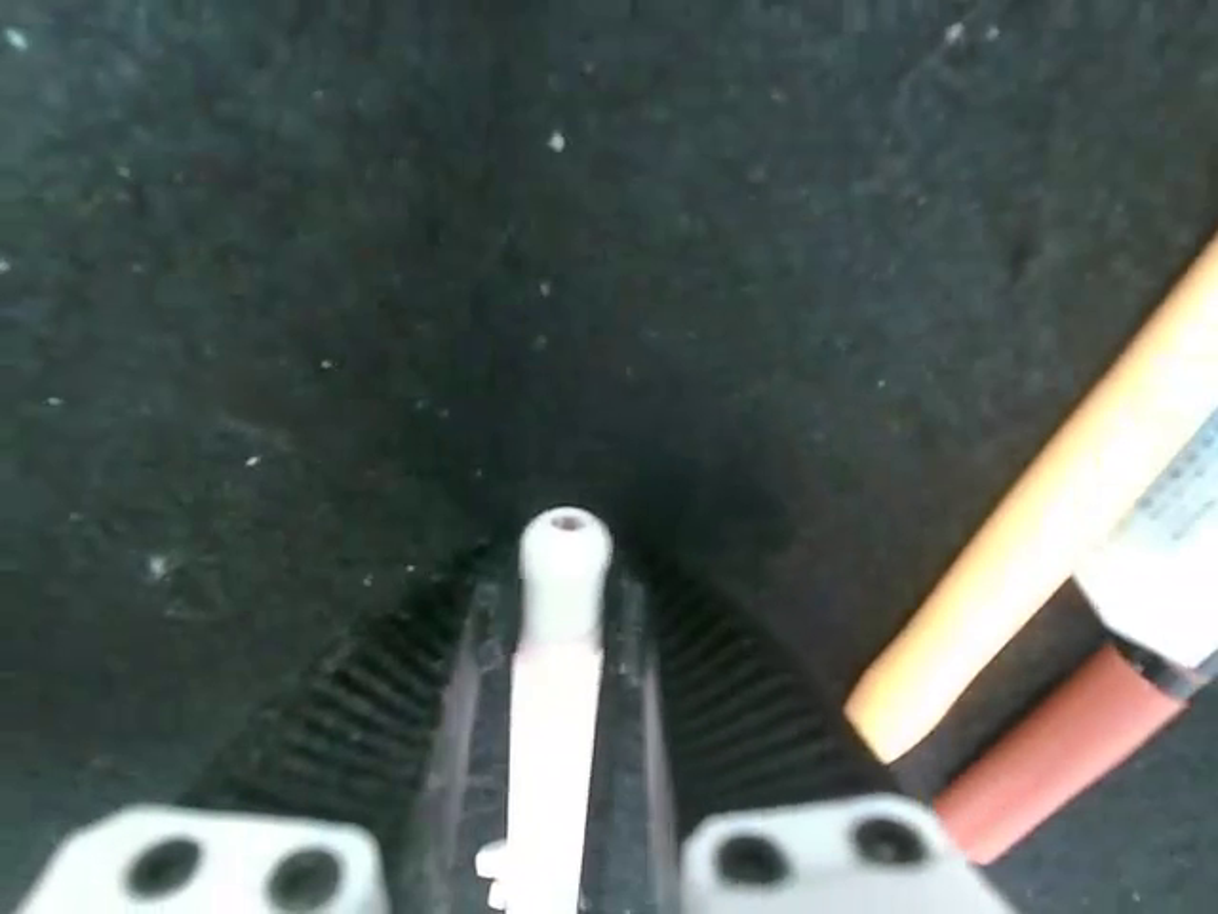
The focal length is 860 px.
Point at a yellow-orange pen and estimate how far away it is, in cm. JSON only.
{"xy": [1064, 516], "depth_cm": 11.0}
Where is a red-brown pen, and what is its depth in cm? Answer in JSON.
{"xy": [1064, 760], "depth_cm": 13.1}
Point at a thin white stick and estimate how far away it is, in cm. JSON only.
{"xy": [564, 553], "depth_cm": 11.6}
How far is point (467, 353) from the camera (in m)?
0.10
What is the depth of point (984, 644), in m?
0.12
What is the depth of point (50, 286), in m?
0.10
